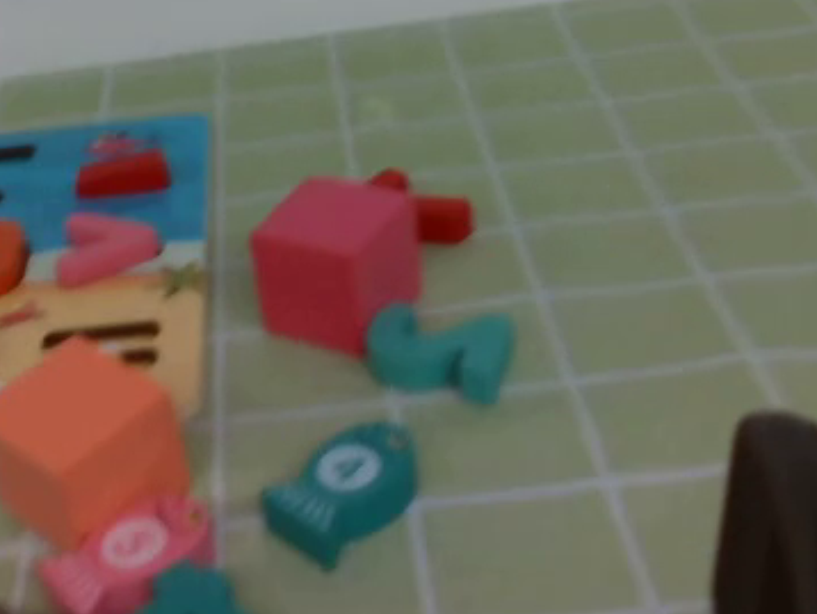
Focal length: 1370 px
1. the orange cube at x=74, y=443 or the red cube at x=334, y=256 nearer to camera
the orange cube
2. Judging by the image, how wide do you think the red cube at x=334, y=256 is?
5.1 centimeters
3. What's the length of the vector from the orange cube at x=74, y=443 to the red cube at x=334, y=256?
9.7 centimeters
